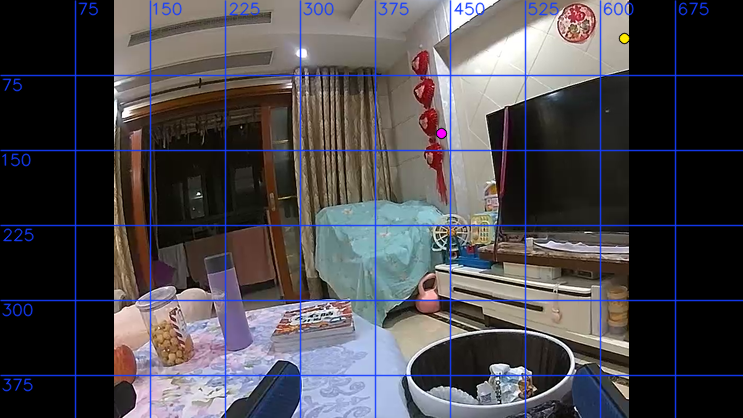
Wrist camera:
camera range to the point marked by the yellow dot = 1.0 metres
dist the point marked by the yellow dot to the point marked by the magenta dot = 1.4 metres
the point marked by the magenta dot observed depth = 2.3 metres
